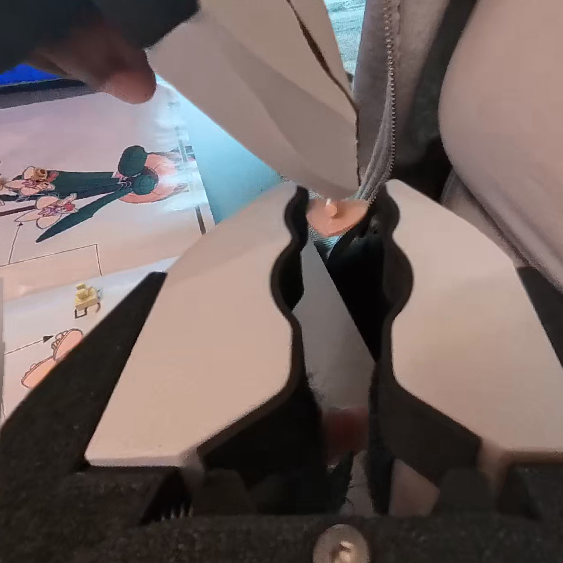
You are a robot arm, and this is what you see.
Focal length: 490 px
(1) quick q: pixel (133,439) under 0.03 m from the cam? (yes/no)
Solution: no
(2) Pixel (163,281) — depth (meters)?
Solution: 0.098
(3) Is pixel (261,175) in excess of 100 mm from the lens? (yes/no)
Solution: yes
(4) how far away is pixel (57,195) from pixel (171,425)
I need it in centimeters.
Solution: 24.8
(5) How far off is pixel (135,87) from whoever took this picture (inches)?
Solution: 4.8
